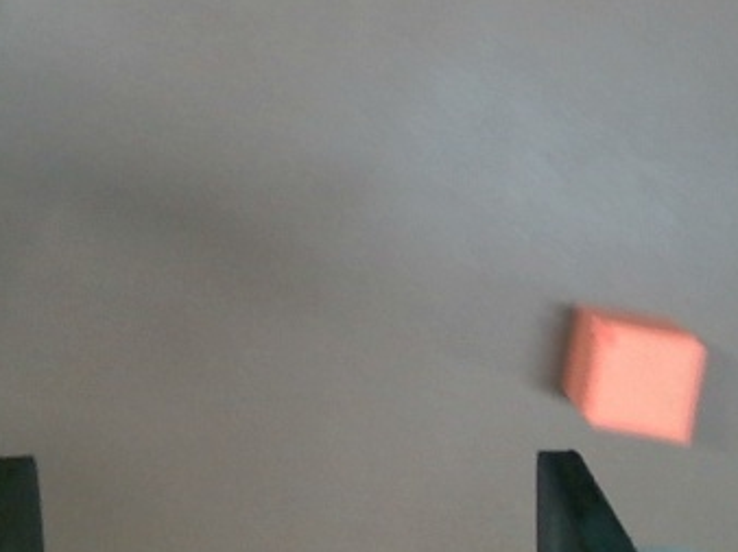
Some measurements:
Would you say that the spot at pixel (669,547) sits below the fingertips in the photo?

yes

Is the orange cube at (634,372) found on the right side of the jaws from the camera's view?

yes

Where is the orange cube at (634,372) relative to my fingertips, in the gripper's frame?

right 18.1 cm, down 10.3 cm and forward 31.4 cm

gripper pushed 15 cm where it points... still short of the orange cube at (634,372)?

yes

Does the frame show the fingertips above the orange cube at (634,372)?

no

